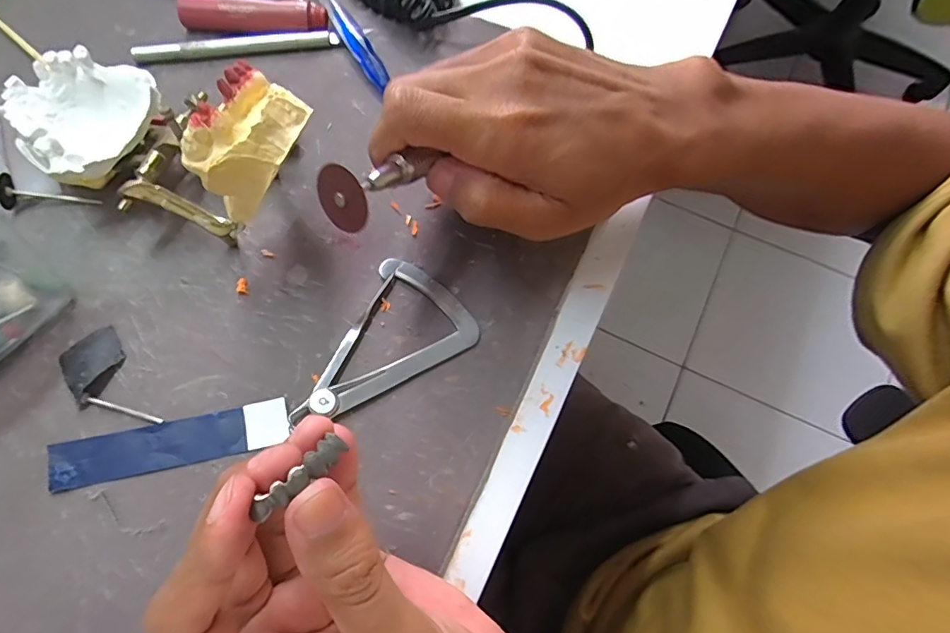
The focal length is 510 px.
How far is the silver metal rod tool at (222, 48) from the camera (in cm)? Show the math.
Edges: (131, 56), (338, 39)
Actual size across the line of sight: about 12.3 cm
Apparent size = sqrt((338 - 131)^2 + (56 - 39)^2) = 208 px
Distance = focal length * actual size / apparent size = 510 * 12.3 / 208 = 30.2 cm
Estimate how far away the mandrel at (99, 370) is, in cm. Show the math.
Edges: (102, 327), (154, 425)
Actual size across the line of sight: about 5.0 cm
Apparent size = sqrt((154 - 102)^2 + (425 - 327)^2) = 111 px
Distance = focal length * actual size / apparent size = 510 * 5.0 / 111 = 23.0 cm
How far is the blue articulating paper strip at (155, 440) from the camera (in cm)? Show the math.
Edges: (48, 471), (288, 421)
Actual size across the line of sight: about 10.8 cm
Apparent size = sqrt((288 - 48)^2 + (471 - 421)^2) = 245 px
Distance = focal length * actual size / apparent size = 510 * 10.8 / 245 = 22.5 cm
